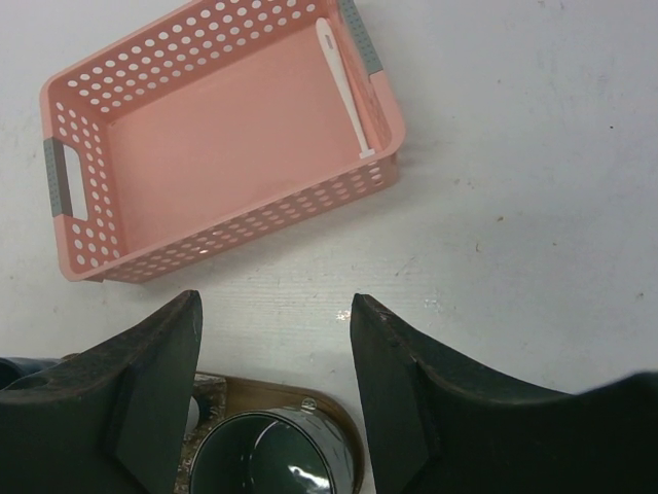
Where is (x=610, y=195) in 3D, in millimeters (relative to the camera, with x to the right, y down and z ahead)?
(211, -39, 357)

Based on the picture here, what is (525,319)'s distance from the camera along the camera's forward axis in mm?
349

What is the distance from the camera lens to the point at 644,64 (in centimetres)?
37.5

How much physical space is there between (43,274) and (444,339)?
1.348 ft

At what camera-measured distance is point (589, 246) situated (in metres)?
0.352

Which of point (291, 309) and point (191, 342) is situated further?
point (291, 309)

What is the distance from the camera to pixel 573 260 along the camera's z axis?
13.86 inches

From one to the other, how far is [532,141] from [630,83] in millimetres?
84

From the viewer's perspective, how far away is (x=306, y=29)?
44.5cm

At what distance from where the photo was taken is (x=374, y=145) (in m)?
0.401

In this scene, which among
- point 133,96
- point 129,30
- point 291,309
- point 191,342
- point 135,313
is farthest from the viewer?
point 129,30

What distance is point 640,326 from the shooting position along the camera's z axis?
334 millimetres

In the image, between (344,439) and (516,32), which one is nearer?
(344,439)

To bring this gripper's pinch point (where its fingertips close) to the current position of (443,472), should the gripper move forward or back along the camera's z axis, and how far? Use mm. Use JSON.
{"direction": "back", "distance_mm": 80}

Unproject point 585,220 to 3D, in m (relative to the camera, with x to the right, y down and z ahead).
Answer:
(0.193, -0.020, 0.357)

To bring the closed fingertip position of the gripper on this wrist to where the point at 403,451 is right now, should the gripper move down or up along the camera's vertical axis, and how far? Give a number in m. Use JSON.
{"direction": "down", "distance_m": 0.022}

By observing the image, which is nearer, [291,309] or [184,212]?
[291,309]

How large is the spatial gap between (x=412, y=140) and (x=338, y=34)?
12.9 centimetres

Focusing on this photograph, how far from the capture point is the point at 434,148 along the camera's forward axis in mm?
394

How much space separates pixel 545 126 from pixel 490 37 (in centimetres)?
9.6

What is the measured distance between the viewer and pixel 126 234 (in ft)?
1.433

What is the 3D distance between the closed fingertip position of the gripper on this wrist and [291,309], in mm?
243

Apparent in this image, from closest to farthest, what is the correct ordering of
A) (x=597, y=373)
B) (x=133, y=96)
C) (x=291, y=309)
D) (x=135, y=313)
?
(x=597, y=373) → (x=291, y=309) → (x=135, y=313) → (x=133, y=96)

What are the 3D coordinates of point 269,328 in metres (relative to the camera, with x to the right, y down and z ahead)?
(-0.053, 0.071, 0.387)

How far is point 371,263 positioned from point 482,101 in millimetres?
169

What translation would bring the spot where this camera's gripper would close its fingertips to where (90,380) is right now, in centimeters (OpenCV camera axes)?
(-2.2, 0.4, -7.7)

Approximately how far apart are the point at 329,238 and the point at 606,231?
210mm
